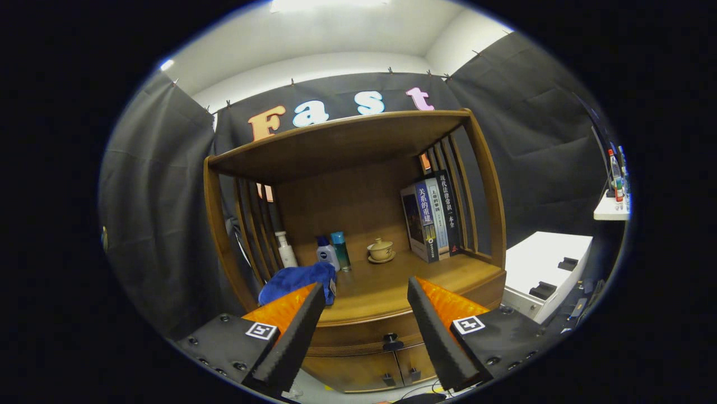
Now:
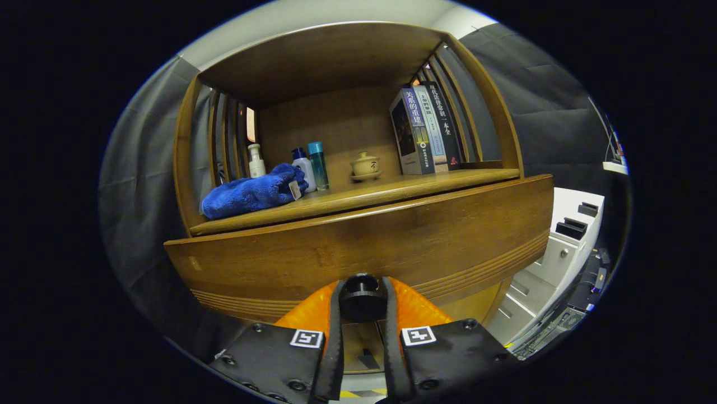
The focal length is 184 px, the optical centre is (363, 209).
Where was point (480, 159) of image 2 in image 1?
[476, 251]
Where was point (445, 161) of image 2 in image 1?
[447, 251]
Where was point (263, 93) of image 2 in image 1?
[279, 174]
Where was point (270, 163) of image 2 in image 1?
[295, 243]
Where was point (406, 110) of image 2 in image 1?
[418, 207]
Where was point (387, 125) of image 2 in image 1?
[398, 206]
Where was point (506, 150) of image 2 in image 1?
[495, 250]
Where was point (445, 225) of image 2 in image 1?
hidden
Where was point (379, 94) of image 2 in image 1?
[389, 172]
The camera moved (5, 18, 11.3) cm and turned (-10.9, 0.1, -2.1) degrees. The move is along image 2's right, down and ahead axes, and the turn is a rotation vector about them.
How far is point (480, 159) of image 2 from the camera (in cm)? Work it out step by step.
Same point in image 1: (476, 251)
Lens distortion: too large to triangulate
Depth by eye ~ 31.4 cm
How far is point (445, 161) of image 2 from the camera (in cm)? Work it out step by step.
Same point in image 1: (447, 251)
Lens distortion: too large to triangulate
Depth by eye ~ 38.7 cm
